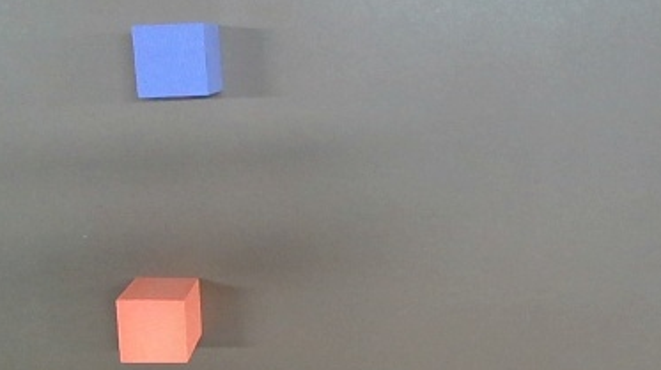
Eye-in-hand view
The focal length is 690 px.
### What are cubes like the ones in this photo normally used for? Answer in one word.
Stacking

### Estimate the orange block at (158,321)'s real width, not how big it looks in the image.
I'd estimate 7.8 cm.

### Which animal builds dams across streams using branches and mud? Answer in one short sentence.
Beavers build dams across streams using branches and mud.

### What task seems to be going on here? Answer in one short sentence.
It looks like a robot or hand-held gripper is about to pick up or move blocks on a flat surface.

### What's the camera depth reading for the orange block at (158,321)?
Its depth is about 61.2 cm.

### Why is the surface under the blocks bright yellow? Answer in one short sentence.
The surface isn't bright yellow; it is a dull grey.

